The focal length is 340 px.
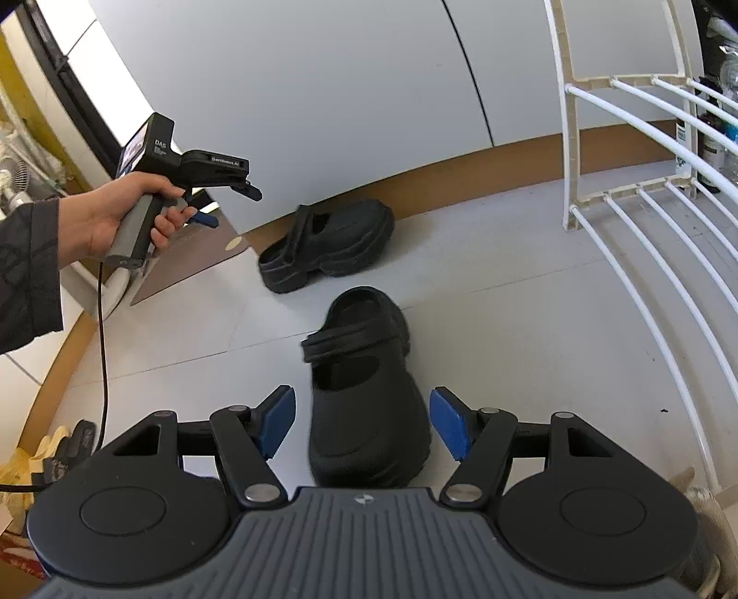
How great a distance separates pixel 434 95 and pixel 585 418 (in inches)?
17.99

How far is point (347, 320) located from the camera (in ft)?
1.319

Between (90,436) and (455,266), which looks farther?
(90,436)

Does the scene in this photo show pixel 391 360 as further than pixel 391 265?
No

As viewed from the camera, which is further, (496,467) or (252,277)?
(252,277)

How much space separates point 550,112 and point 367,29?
0.985 ft

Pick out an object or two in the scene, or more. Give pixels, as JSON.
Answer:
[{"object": "cable", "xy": [101, 346]}, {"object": "white wire rack", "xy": [656, 256]}]

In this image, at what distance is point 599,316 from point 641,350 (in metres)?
0.067

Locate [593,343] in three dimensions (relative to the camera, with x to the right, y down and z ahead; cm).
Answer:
(24.6, 3.5, 31.0)

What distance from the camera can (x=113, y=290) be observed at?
1093 mm

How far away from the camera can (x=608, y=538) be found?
0.039m

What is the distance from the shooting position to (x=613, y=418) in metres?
0.252

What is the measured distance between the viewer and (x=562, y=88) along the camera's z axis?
0.285 m

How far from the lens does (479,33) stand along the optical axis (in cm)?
34.0

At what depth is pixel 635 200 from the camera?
0.400 metres

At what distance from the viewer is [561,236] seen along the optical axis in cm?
42.6

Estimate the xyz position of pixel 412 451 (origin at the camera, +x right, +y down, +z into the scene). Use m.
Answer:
(0.040, 0.121, 0.276)

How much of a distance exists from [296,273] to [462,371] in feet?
1.076
